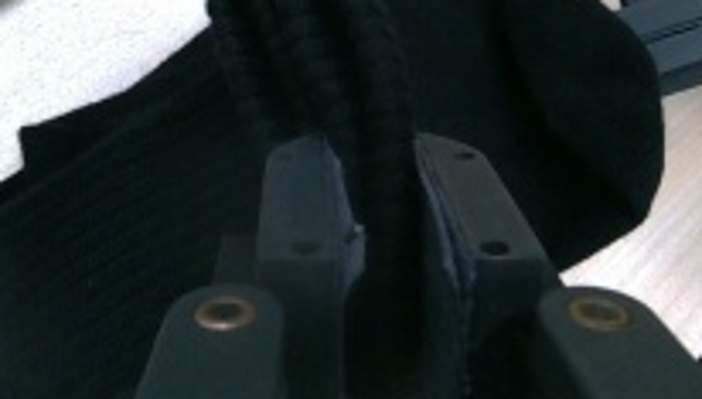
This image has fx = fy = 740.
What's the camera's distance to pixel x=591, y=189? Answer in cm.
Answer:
approx. 14.2 centimeters
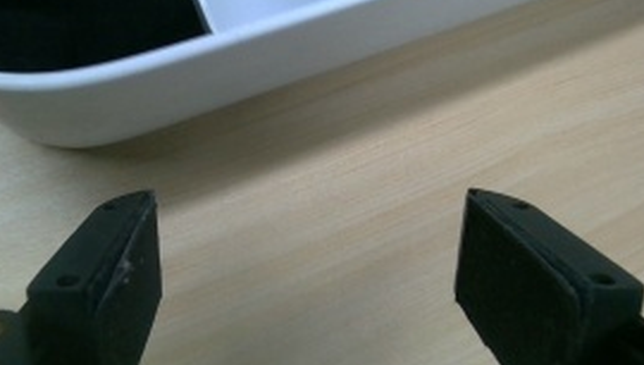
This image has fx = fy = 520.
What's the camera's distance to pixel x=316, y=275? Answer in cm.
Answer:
approx. 17.2 centimeters
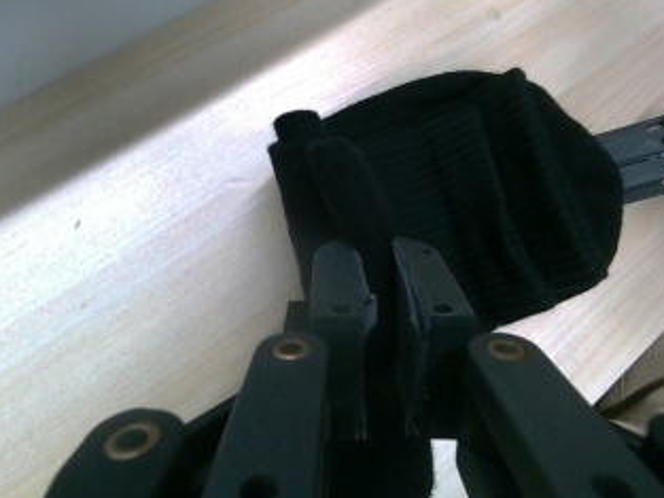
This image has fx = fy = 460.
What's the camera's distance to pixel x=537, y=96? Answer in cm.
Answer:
approx. 15.6 centimeters
